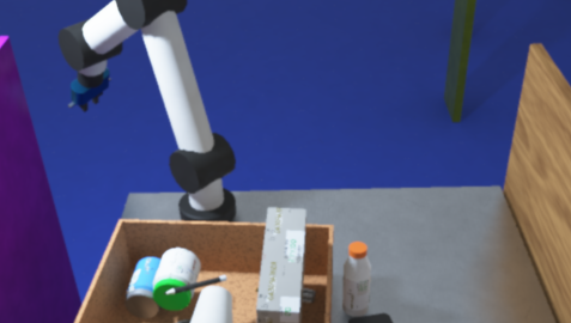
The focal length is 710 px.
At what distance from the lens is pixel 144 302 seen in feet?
4.040

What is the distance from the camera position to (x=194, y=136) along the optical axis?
1.401 m

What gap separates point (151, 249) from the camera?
1347mm

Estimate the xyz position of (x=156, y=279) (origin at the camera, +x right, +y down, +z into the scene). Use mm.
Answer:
(-224, 204, 1212)

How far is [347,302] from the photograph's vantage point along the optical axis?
1.248m

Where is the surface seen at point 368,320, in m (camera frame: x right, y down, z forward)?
(0.144, 0.277, 1.240)

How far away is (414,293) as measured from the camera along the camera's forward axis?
4.283ft

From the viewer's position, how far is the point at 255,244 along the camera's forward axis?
132.0 centimetres

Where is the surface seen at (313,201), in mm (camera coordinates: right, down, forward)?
(59, 88, 1555)

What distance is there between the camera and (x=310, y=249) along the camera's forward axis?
4.315ft

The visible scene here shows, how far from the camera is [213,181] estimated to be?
1445 mm

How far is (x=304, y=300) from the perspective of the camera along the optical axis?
1.273 meters
